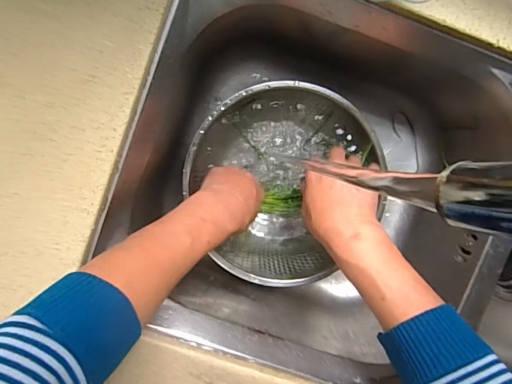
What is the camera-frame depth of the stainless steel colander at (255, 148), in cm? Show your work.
Edge pixels: (283, 80), (283, 288)
Actual span parallel to the image plane ≈ 27.7 cm
Span in pixels = 288 - 80 = 208 px
Focal length ≈ 390 px
Distance from the camera = focal length · actual span / span in pixels = 390 · 27.7 / 208 = 51.9 cm
